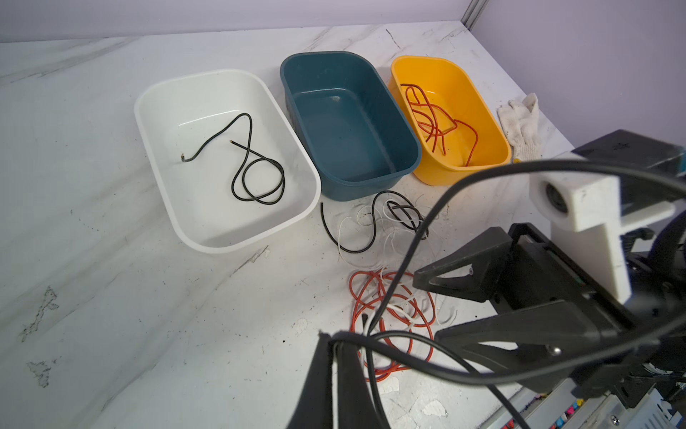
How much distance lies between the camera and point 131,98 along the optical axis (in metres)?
0.37

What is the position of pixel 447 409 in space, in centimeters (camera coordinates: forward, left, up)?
(27.6, -12.7, -21.3)

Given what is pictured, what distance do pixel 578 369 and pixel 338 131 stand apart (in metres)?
0.38

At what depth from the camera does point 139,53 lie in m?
0.41

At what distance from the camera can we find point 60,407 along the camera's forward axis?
0.713 feet

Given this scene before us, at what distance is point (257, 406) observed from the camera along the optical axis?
0.803 feet

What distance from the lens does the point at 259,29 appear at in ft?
1.64

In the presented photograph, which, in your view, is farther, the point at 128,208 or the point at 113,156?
the point at 113,156

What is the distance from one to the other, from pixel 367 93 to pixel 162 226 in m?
0.37

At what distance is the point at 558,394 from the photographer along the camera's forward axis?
311 millimetres

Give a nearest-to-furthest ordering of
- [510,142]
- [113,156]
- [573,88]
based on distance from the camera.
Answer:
1. [113,156]
2. [510,142]
3. [573,88]

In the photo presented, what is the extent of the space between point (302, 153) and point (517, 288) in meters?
0.25

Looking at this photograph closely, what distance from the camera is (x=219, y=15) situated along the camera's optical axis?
483mm

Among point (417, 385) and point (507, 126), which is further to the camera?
point (507, 126)

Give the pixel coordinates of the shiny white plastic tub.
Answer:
(238, 235)

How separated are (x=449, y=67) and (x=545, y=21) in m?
0.35

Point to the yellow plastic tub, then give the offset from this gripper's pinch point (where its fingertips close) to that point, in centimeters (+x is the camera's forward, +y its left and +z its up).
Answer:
(490, 122), offset (32.9, -27.0, 19.6)

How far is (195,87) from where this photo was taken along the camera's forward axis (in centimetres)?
33.7

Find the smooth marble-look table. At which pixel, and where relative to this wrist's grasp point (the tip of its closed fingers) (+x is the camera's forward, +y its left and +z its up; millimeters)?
(111, 297), offset (165, 241, -36)

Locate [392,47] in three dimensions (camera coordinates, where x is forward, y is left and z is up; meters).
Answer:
(0.573, -0.131, 0.363)
